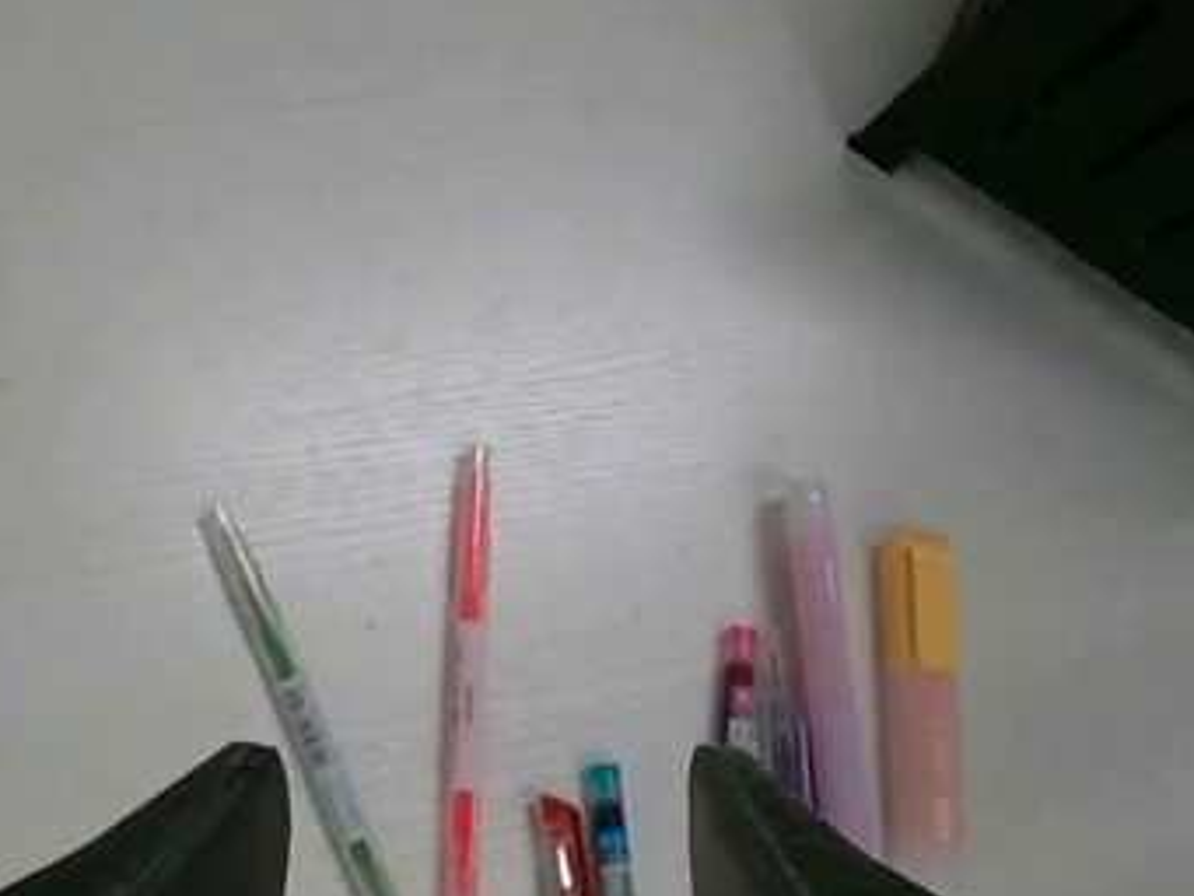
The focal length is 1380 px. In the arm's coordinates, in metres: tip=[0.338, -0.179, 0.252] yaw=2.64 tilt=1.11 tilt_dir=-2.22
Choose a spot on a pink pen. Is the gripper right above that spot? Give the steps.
Pink pen: pixel (463, 656)
Where the gripper would land: (280, 848)
Gap right in the image ≈ 0.049 m
Gap up in the image ≈ 0.054 m
Image right, in the arm's axes = (cos(yaw), sin(yaw)) = (cos(2.64), sin(2.64)) = (-0.877, 0.481)
Image up, in the arm's axes = (-sin(yaw), cos(yaw)) = (-0.481, -0.877)
Move = gap right × image right + gap up × image up = 0.049 × (-0.877, 0.481) + 0.054 × (-0.481, -0.877) = (-0.069, -0.024) m
Goal = tip + move = (0.338, -0.179) + (-0.069, -0.024) = (0.269, -0.203) m
Length of the move = √((-0.069)² + (-0.024)²) = 0.073 m
Lined up (within 0.02 m)? 0.073 ≥ 0.02, so no
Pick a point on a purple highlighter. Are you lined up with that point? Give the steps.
Purple highlighter: pixel (828, 656)
Where the gripper would land: (280, 848)
Gap right in the image ≈ 0.160 m
Gap up in the image ≈ 0.058 m
Image right, in the arm's axes = (cos(yaw), sin(yaw)) = (cos(2.64), sin(2.64)) = (-0.877, 0.481)
Image up, in the arm's axes = (-sin(yaw), cos(yaw)) = (-0.481, -0.877)
Move = gap right × image right + gap up × image up = 0.160 × (-0.877, 0.481) + 0.058 × (-0.481, -0.877) = (-0.168, 0.026) m
Goal = tip + move = (0.338, -0.179) + (-0.168, 0.026) = (0.170, -0.153) m
Length of the move = √((-0.168)² + 0.026²) = 0.170 m
Lined up (within 0.02 m)? 0.170 ≥ 0.02, so no
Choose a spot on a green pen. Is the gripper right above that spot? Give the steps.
Green pen: pixel (313, 754)
Where the gripper would land: (280, 848)
Gap right in the image ≈ 0.008 m
Gap up in the image ≈ 0.026 m
Image right, in the arm's axes = (cos(yaw), sin(yaw)) = (cos(2.64), sin(2.64)) = (-0.877, 0.481)
Image up, in the arm's axes = (-sin(yaw), cos(yaw)) = (-0.481, -0.877)
Move = gap right × image right + gap up × image up = 0.008 × (-0.877, 0.481) + 0.026 × (-0.481, -0.877) = (-0.020, -0.019) m
Goal = tip + move = (0.338, -0.179) + (-0.020, -0.019) = (0.318, -0.198) m
Length of the move = √((-0.020)² + (-0.019)²) = 0.028 m
Lined up (within 0.02 m)? 0.028 ≥ 0.02, so no
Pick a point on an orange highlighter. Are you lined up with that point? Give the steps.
Orange highlighter: pixel (919, 691)
Where the gripper would land: (280, 848)
Gap right in the image ≈ 0.192 m
Gap up in the image ≈ 0.048 m
Image right, in the arm's axes = (cos(yaw), sin(yaw)) = (cos(2.64), sin(2.64)) = (-0.877, 0.481)
Image up, in the arm's axes = (-sin(yaw), cos(yaw)) = (-0.481, -0.877)
Move = gap right × image right + gap up × image up = 0.192 × (-0.877, 0.481) + 0.048 × (-0.481, -0.877) = (-0.191, 0.050) m
Goal = tip + move = (0.338, -0.179) + (-0.191, 0.050) = (0.147, -0.129) m
Length of the move = √((-0.191)² + 0.050²) = 0.197 m
Lined up (within 0.02 m)? 0.197 ≥ 0.02, so no
